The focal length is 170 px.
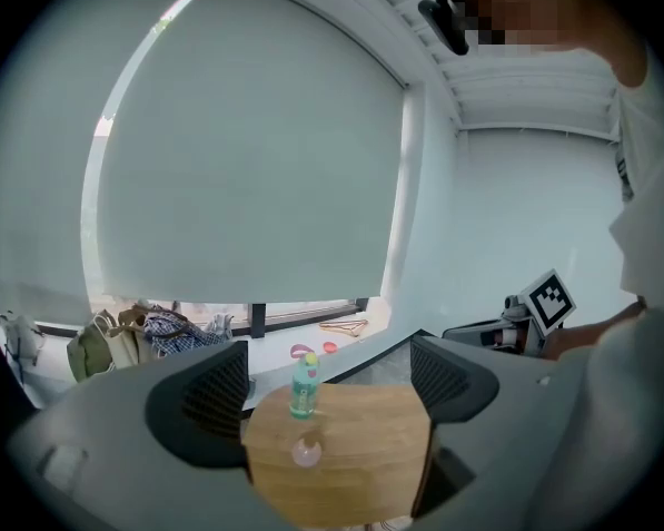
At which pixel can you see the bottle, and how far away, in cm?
(303, 385), 40.0 cm

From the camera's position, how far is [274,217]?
75.4 cm

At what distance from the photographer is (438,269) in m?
1.741

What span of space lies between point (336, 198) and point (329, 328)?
0.864 meters

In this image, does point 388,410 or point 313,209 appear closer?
point 388,410

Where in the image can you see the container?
(307,454)

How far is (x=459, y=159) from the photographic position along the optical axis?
1.539m

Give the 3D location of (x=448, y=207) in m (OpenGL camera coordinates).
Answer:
(1.290, 0.630, -1.566)

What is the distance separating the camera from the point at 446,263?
1.776 metres

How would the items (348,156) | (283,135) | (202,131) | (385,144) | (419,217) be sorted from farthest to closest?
(419,217) → (385,144) → (348,156) → (283,135) → (202,131)

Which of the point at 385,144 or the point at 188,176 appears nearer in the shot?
the point at 188,176

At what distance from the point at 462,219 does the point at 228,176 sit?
7.290ft

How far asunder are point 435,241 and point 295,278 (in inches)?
54.76

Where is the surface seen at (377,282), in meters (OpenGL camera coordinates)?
(0.358, -0.133, -1.290)

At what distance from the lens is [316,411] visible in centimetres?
47.7

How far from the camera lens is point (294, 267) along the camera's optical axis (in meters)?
0.883

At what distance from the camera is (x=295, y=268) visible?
88.6cm

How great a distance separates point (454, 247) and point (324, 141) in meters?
1.814

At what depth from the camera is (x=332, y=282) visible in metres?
1.049
